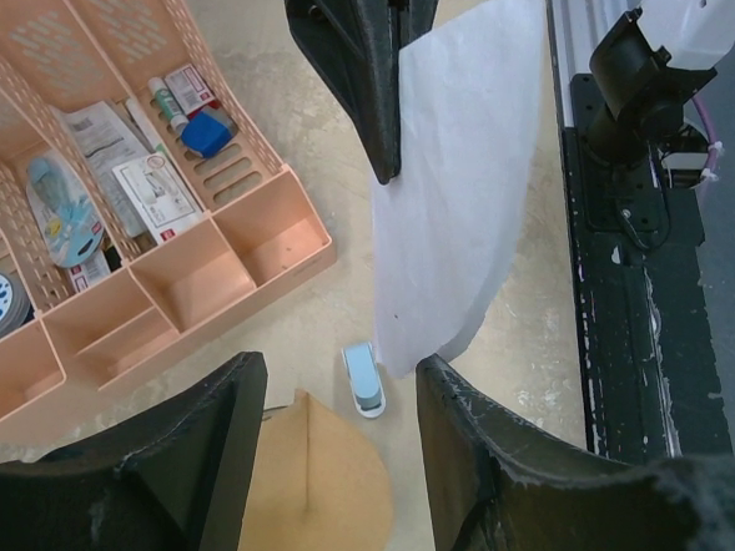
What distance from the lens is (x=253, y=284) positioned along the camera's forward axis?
0.442m

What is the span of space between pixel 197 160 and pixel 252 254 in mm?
139

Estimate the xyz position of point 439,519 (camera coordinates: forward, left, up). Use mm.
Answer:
(106, -16, -54)

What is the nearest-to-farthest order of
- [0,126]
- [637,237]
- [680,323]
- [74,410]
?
1. [74,410]
2. [680,323]
3. [637,237]
4. [0,126]

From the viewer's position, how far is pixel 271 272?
490mm

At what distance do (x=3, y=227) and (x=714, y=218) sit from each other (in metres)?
0.679

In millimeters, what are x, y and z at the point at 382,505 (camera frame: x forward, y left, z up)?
(251, -8, -120)

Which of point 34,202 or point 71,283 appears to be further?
point 34,202

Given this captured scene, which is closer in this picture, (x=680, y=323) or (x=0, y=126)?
(x=680, y=323)

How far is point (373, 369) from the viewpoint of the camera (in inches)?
16.08

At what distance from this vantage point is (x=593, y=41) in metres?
0.584

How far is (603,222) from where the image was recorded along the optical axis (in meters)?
0.486

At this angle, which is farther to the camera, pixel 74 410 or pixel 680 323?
pixel 680 323

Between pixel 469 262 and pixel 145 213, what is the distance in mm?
421

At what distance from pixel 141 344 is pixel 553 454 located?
453 millimetres

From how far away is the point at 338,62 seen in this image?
17.3 cm

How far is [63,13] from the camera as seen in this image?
461 mm

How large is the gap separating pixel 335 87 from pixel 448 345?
9.8 centimetres

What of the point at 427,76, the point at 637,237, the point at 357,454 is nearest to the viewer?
the point at 427,76

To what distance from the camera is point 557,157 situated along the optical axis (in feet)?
1.742

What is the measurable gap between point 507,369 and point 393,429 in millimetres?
118

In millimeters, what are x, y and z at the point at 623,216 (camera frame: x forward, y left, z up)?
(483, -255, 59)

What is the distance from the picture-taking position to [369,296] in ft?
1.572
